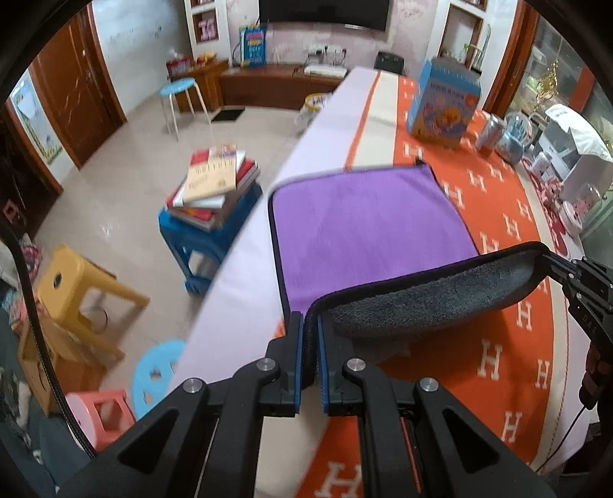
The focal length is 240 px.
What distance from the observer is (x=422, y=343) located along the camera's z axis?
0.750 feet

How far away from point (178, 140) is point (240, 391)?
2.175 meters

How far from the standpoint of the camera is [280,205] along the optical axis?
0.309m

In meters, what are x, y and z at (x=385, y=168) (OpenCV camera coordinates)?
(0.132, -0.150, 0.351)

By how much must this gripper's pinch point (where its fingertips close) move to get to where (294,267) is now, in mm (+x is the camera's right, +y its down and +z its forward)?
(-12, -26, 135)

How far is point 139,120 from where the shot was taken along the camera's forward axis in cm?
192.5

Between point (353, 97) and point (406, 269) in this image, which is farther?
point (353, 97)

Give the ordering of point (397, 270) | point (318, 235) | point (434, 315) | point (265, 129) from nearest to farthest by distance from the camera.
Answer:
point (434, 315) < point (397, 270) < point (318, 235) < point (265, 129)

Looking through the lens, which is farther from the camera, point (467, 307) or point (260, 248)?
point (260, 248)

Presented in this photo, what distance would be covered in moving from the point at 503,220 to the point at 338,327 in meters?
0.423

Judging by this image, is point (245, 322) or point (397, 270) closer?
point (245, 322)

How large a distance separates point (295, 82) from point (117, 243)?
5.919 ft

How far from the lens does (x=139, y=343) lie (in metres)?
0.896

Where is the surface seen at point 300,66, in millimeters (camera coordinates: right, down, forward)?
(-37, -1762, 1618)

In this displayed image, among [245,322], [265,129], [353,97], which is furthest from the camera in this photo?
[265,129]

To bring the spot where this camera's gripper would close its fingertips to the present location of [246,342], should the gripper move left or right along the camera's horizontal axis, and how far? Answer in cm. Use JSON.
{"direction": "left", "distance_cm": 6.0}

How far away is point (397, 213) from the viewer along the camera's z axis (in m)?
0.307

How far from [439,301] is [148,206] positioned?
166.3 centimetres

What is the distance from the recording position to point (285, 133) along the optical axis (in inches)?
64.19

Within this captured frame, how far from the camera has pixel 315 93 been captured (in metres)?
1.597

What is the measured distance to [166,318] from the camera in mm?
969

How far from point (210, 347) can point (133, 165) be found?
6.864 feet

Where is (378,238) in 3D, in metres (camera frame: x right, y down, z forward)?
(0.092, -0.027, 0.286)

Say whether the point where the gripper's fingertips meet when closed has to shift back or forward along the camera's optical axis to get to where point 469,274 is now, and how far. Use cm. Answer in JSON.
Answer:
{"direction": "forward", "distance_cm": 2.1}

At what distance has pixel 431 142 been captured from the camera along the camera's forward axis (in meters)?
0.416

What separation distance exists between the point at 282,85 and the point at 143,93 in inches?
88.47

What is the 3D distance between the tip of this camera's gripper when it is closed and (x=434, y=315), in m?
0.090
